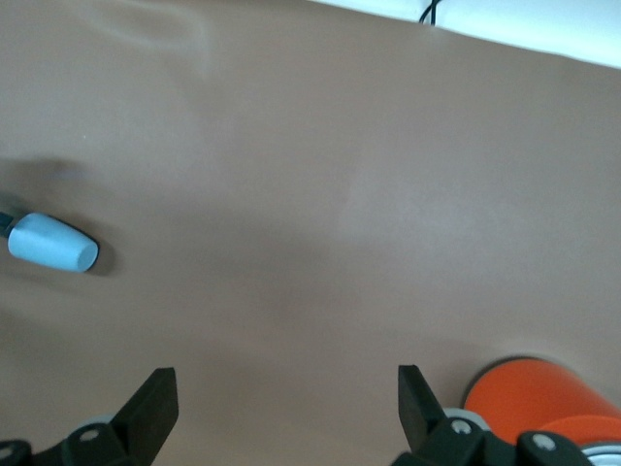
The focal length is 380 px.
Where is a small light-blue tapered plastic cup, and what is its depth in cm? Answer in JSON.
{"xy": [42, 240], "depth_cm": 58.2}
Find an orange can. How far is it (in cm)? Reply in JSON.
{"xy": [520, 395], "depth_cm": 44.5}
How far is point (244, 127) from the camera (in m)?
0.60
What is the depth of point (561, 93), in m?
0.52
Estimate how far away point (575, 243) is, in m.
0.52
